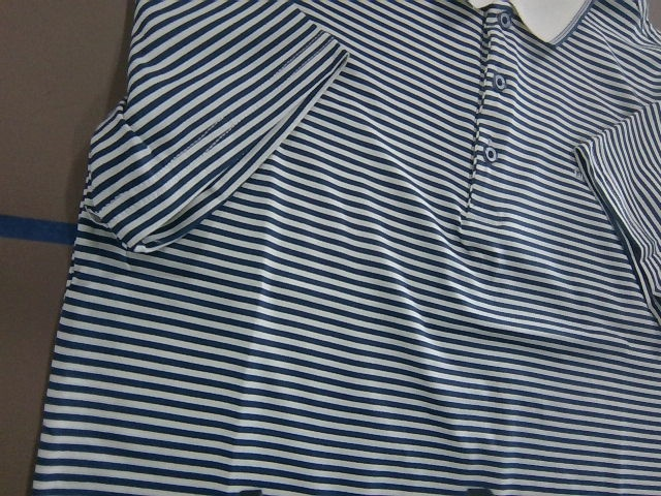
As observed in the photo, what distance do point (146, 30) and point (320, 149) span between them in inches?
4.23

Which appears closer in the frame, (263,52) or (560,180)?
(263,52)

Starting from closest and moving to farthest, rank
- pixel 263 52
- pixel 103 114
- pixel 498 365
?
pixel 103 114 → pixel 263 52 → pixel 498 365

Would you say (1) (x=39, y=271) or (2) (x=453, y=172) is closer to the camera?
(1) (x=39, y=271)

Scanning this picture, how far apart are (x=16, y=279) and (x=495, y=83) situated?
0.300 m

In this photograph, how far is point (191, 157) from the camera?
241 millimetres

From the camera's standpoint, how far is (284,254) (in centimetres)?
25.8

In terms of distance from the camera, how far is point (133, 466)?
0.725 ft

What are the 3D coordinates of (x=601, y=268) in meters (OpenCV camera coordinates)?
(0.195, 0.012, 0.346)

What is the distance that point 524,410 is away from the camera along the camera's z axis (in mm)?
302

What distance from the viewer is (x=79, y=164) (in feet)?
0.754

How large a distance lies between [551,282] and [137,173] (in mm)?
266

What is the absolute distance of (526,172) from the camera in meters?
0.329

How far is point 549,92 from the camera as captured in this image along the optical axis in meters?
0.348

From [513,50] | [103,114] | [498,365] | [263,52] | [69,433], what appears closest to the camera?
[69,433]

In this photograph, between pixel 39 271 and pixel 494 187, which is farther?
pixel 494 187

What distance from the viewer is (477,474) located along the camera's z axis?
0.931ft

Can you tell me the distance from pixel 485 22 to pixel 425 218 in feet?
0.496

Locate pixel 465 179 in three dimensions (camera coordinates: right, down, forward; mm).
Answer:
(87, -46, 310)

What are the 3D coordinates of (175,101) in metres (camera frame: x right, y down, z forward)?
(-0.079, -0.075, 0.242)

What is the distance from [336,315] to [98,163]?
5.52 inches

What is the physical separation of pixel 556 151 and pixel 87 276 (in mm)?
311

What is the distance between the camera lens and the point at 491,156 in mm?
318
